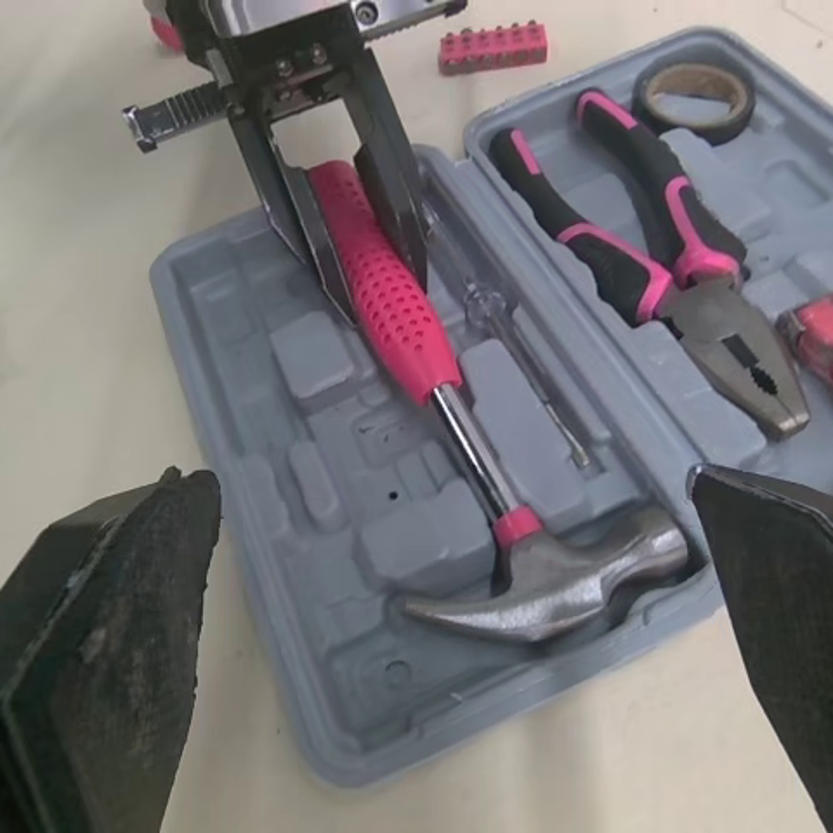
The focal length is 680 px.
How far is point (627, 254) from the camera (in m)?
0.215
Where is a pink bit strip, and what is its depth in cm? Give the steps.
Location: (497, 45)
Edge pixels: (439, 54), (547, 41)
Size in the image = sqrt((547 - 439)**2 + (54 - 41)**2) = 109 px
Actual size ~ 4.9 cm
Distance = focal length * actual size / size in the image = 680 * 4.9 / 109 = 30.6 cm
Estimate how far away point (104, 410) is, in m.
0.244
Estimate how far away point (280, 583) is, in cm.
18.2
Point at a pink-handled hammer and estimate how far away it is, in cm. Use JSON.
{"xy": [445, 373], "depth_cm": 20.4}
